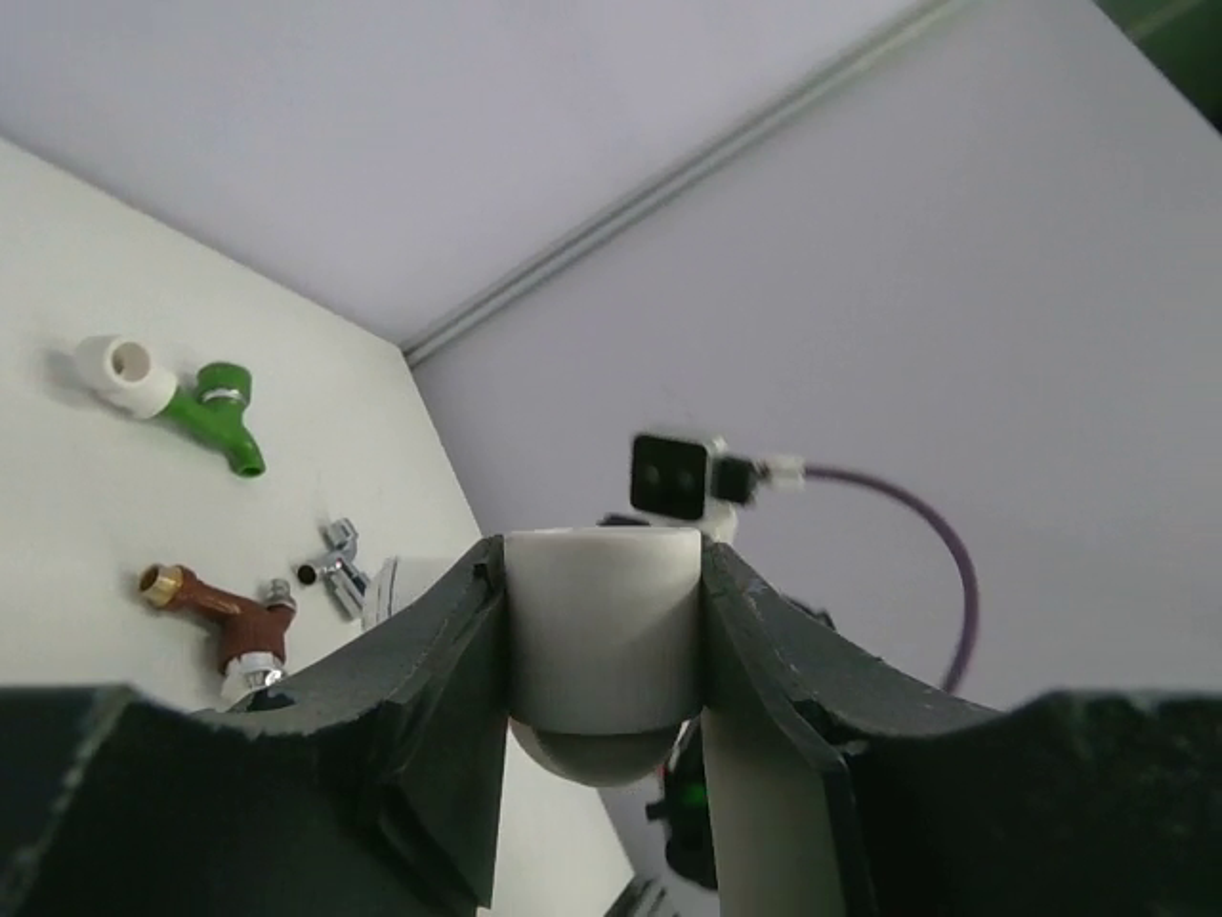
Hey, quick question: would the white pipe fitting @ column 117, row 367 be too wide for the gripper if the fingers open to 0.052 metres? no
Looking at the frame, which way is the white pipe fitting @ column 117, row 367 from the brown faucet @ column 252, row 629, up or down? up
